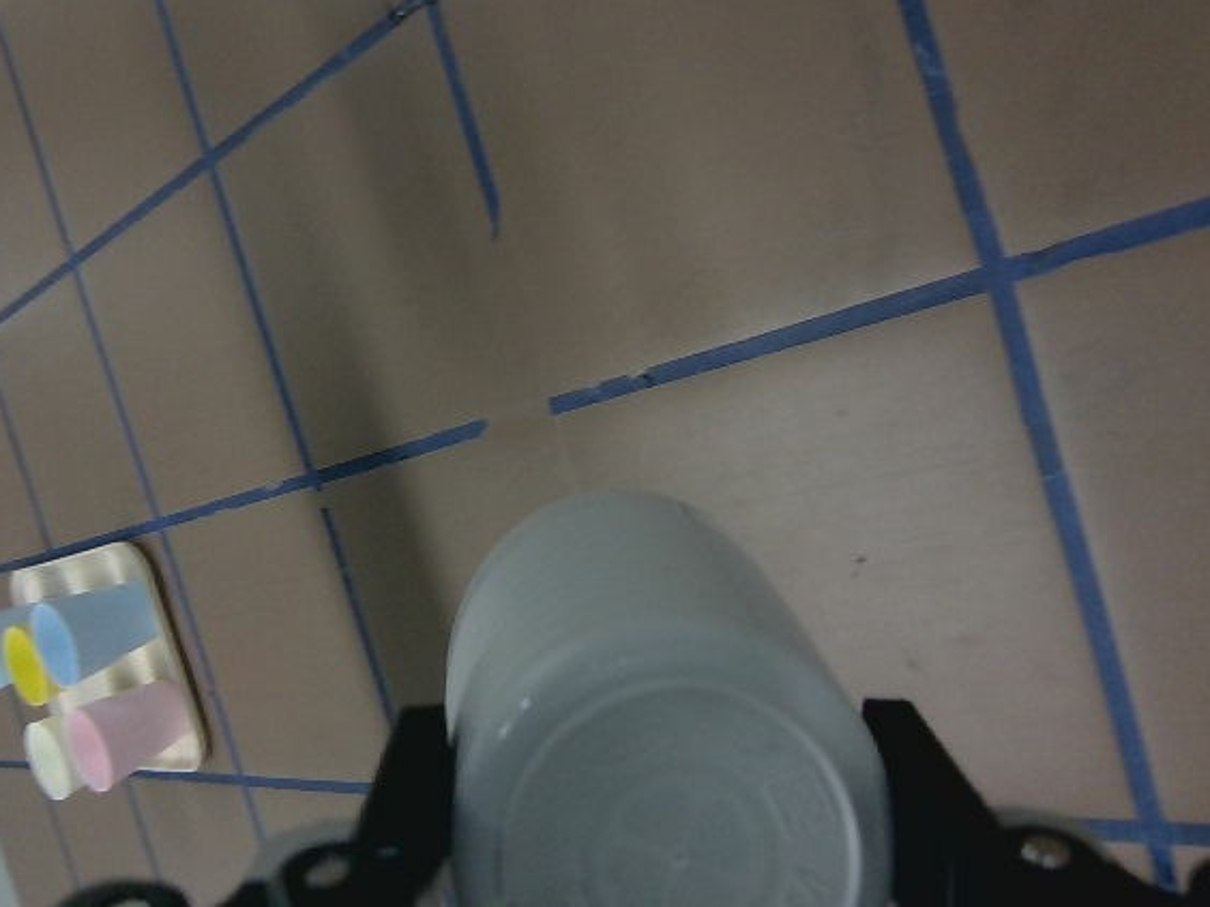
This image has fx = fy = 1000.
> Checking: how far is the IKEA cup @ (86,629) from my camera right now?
Approx. 83.5 centimetres
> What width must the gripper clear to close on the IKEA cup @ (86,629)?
Approx. 6.4 centimetres
